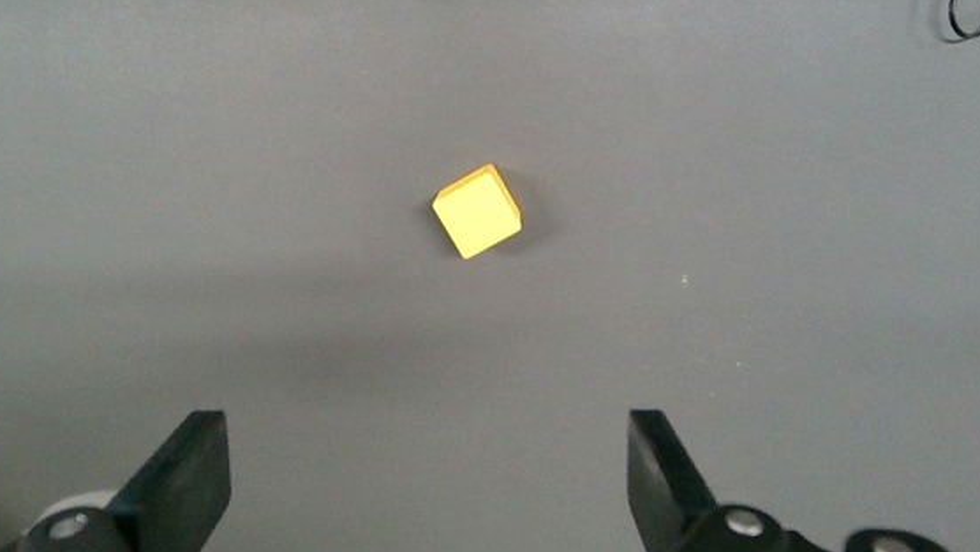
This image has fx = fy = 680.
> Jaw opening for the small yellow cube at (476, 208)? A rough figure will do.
0.05 meters.
